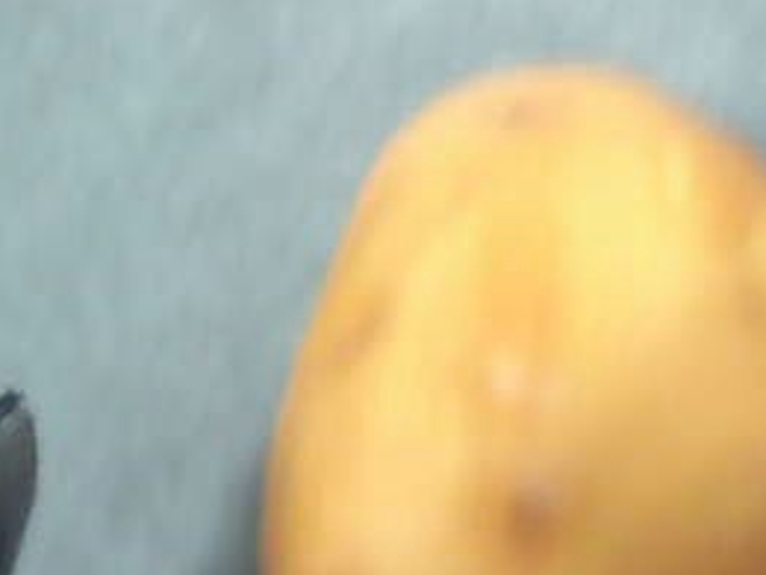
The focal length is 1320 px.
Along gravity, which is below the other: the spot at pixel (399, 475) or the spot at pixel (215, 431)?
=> spot at pixel (215, 431)
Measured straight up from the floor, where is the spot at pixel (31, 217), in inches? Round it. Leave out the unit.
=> 0
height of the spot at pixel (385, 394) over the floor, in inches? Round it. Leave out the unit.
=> 2
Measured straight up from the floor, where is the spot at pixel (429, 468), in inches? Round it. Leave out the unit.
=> 2
